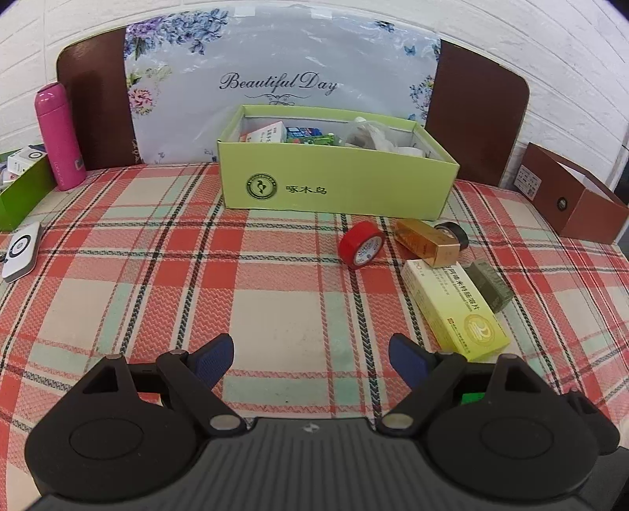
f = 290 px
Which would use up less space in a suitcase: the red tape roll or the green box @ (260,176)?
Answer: the red tape roll
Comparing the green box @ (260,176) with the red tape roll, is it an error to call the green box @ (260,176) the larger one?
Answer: no
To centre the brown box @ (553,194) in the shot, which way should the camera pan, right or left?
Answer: right
